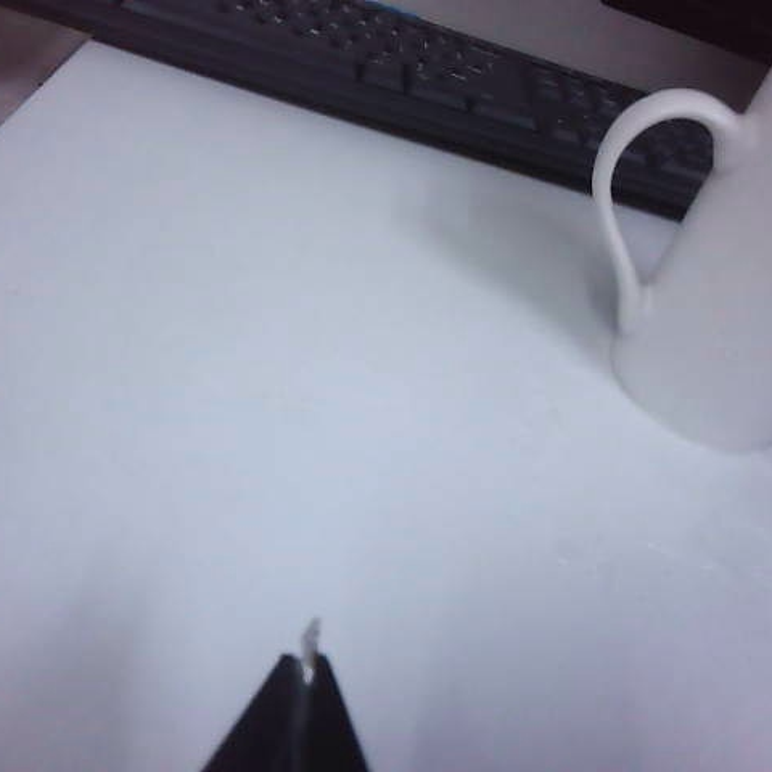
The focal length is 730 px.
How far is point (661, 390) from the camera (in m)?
0.267
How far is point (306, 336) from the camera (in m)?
0.246
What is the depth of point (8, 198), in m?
0.250
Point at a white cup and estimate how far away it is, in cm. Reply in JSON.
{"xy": [767, 258], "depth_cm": 22.4}
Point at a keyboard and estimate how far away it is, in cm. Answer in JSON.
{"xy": [381, 73], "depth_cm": 36.6}
